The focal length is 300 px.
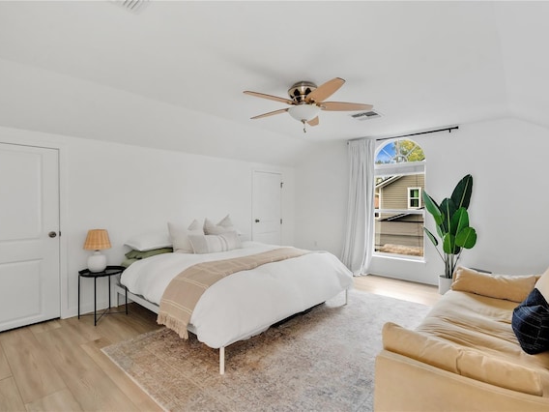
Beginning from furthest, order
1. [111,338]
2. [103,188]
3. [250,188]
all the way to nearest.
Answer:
[250,188], [103,188], [111,338]

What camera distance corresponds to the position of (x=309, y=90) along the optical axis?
2848mm

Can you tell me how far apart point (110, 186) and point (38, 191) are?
74cm

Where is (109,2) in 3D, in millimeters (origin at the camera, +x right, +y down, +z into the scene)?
(-948, -1173, 1744)

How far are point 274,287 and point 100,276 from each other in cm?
204

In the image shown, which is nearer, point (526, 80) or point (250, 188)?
point (526, 80)

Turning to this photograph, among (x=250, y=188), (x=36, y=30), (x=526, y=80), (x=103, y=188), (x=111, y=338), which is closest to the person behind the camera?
(x=36, y=30)

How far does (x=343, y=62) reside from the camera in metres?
2.47

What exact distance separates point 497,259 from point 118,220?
524 centimetres

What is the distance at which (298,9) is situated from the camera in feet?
5.86

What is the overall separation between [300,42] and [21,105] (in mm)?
2832

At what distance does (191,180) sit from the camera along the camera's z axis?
190 inches

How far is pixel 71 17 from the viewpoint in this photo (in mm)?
1909

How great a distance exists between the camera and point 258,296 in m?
2.67

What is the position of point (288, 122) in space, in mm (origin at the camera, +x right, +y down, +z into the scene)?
(212, -1243, 4454)

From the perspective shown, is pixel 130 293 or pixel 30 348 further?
pixel 130 293

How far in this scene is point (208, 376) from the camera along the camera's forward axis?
7.69ft

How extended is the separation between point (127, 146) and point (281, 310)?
2.98m

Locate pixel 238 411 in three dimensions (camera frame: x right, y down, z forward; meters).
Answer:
(-0.23, 1.34, 1.96)

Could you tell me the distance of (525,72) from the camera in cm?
235

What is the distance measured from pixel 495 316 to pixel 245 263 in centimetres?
221

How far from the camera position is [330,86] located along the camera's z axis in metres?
2.35
